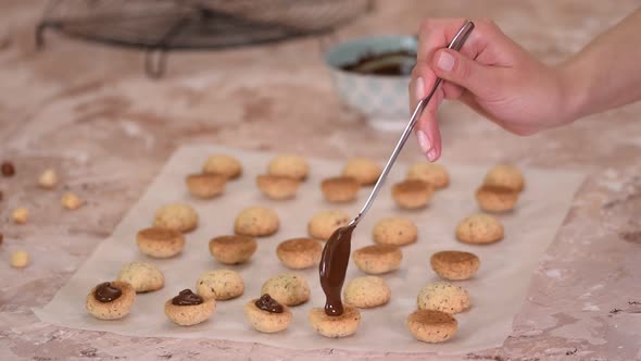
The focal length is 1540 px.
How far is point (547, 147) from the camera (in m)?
1.185
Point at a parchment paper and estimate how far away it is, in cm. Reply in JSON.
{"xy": [294, 215], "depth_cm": 108.2}
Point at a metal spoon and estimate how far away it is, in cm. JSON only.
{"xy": [412, 123], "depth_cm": 93.7}
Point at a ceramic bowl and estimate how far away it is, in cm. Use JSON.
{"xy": [371, 86], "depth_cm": 118.7}
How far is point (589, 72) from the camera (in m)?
0.975
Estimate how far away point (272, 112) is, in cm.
128.0
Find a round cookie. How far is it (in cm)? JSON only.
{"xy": [443, 298], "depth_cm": 92.3}
